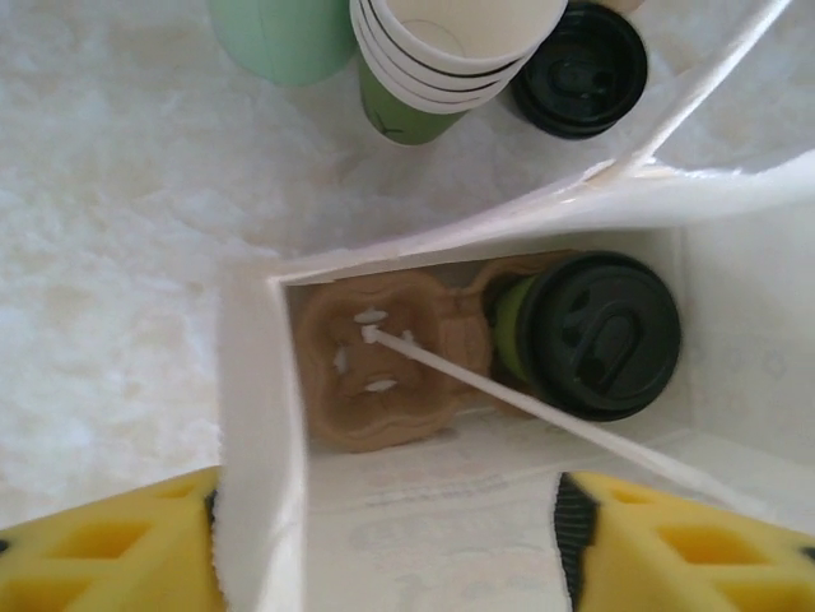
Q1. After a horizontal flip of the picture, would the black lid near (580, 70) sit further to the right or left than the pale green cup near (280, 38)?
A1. left

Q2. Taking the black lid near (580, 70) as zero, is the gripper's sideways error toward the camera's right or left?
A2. left

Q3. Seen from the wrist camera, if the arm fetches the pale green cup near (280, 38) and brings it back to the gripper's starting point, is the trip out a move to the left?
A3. yes

